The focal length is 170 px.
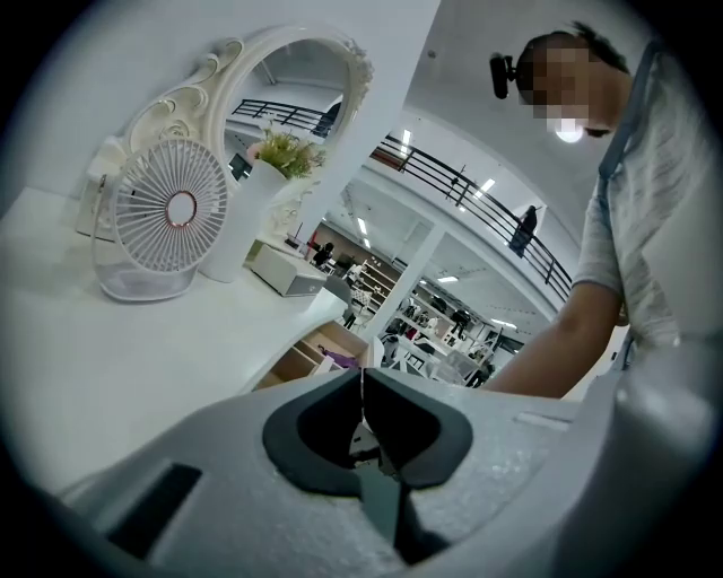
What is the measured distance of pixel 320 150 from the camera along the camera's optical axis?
0.277 meters

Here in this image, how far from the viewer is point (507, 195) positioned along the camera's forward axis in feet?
10.310

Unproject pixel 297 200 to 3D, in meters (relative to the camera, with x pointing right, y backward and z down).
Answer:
(-0.273, -0.661, -0.362)

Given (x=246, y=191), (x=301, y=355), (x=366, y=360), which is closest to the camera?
(x=246, y=191)

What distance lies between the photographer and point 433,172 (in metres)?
3.001

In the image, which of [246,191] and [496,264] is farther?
[496,264]

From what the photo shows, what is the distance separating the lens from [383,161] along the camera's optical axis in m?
2.964

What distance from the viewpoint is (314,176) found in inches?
25.60

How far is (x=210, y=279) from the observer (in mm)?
261

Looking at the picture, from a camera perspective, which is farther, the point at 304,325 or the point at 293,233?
the point at 293,233

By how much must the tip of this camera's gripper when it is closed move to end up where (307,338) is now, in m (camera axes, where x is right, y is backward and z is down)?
(-0.206, -0.488, 0.143)

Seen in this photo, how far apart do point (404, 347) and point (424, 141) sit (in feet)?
15.280

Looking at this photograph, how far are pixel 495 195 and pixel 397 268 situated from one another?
324.5 cm

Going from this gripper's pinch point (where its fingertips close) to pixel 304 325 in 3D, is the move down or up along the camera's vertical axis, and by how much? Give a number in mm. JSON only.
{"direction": "down", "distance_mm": 39}

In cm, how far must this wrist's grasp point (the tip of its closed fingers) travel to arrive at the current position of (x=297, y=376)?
33.3

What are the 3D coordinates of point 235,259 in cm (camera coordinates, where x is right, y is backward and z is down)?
(-25.0, -29.2, -5.1)

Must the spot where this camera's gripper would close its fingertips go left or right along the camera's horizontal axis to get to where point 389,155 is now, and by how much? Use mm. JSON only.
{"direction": "right", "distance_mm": 553}

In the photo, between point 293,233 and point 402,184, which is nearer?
point 293,233

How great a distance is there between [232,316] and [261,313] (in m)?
0.070

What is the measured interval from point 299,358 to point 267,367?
17.4 centimetres

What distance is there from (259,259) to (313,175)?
44.9 cm

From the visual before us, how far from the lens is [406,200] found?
2.795 meters

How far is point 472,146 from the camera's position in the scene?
298.1 cm

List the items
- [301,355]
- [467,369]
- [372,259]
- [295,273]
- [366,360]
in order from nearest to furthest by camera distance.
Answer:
[301,355], [295,273], [366,360], [467,369], [372,259]

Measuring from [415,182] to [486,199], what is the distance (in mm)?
1649

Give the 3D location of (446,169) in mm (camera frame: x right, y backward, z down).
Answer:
(1751, -2918, -2377)

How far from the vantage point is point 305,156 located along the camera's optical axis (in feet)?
0.889
